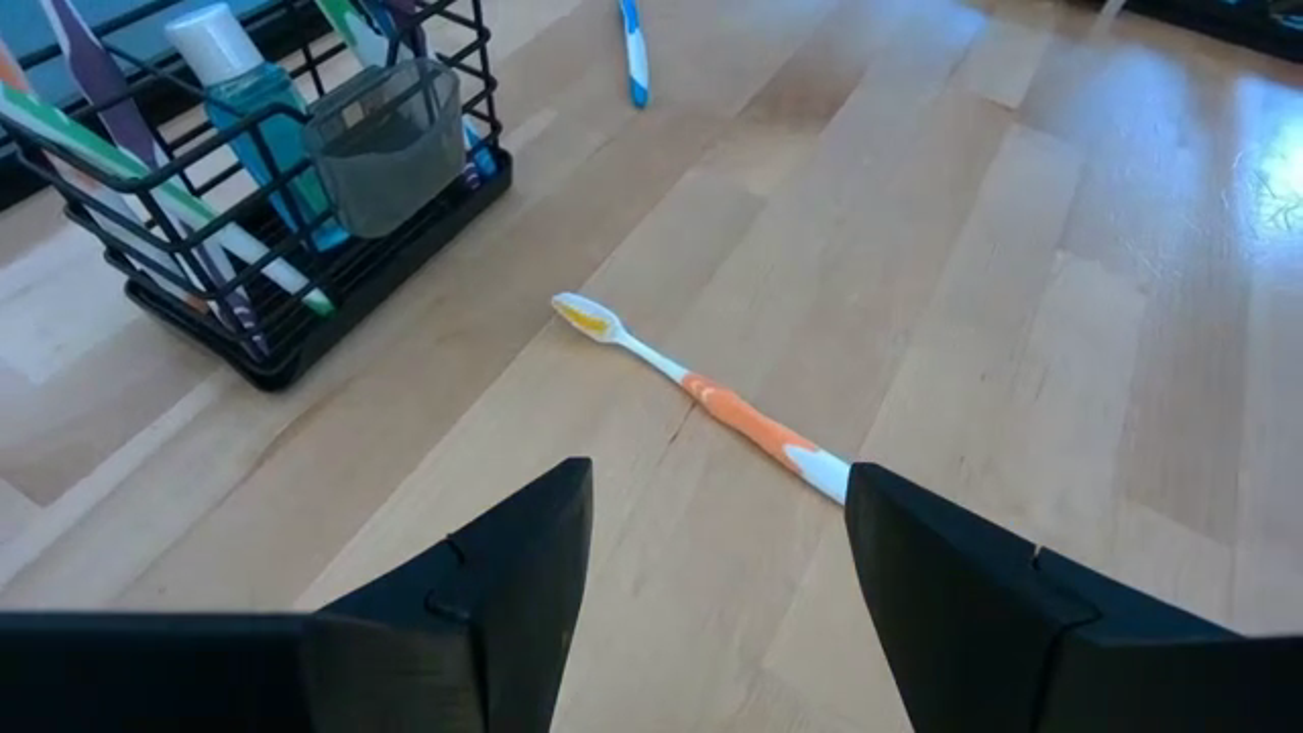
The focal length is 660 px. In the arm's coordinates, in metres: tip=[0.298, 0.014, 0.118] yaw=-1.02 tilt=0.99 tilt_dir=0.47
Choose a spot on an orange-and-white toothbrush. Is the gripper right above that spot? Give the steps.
Orange-and-white toothbrush: pixel (825, 471)
Spot straight below the gripper: (641, 670)
Gap right in the image ≈ 0.070 m
Gap up in the image ≈ 0.071 m
Image right, in the arm's axes = (cos(yaw), sin(yaw)) = (cos(-1.02), sin(-1.02)) = (0.523, -0.852)
Image up, in the arm's axes = (-sin(yaw), cos(yaw)) = (0.852, 0.523)
Move = gap right · image right + gap up · image up = 0.070 · (0.523, -0.852) + 0.071 · (0.852, 0.523) = (0.097, -0.023) m
New position = tip + move = (0.298, 0.014) + (0.097, -0.023) = (0.395, -0.009) m
Length of the move = √(0.097² + (-0.023)²) = 0.100 m
Lined up (within 0.02 m)? 0.100 ≥ 0.02, so no
